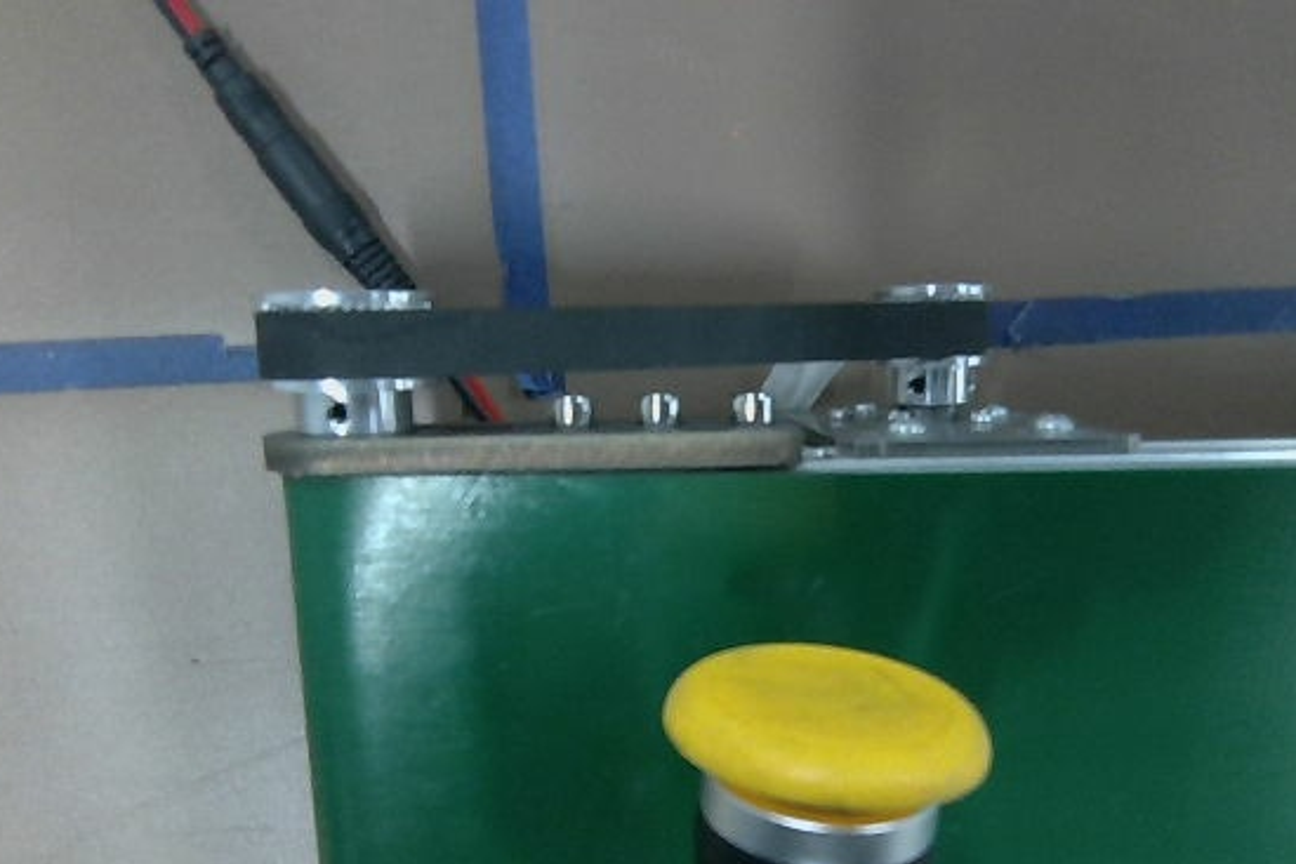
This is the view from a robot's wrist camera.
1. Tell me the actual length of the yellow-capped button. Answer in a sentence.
At full length, the yellow-capped button measures close to 4.0 cm.
